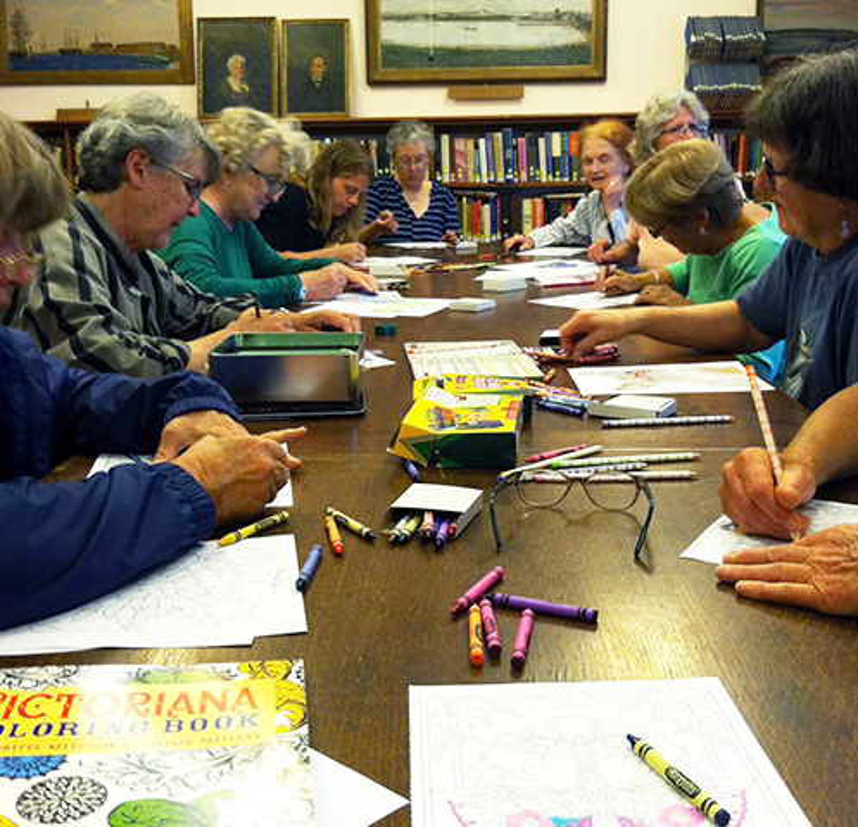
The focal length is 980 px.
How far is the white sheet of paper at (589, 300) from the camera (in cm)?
291.2
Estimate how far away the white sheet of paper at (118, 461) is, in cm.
138.9
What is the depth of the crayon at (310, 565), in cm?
101.8
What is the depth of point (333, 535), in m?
1.104
